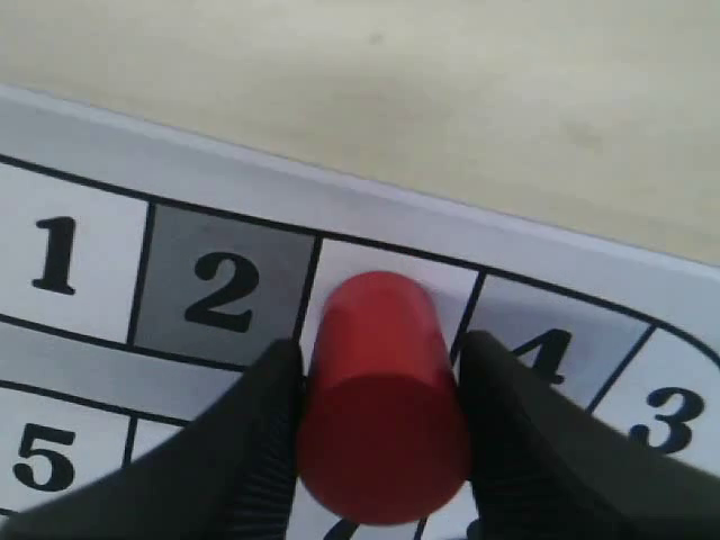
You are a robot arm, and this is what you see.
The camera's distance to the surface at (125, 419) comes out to 7 inches.
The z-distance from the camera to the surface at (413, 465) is 4 inches.
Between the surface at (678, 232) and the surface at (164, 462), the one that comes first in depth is the surface at (164, 462).
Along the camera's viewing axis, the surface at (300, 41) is 6 inches out.
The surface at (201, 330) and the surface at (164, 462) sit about 4 inches from each other.
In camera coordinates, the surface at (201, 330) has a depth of 6 inches.
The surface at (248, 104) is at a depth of 6 inches.
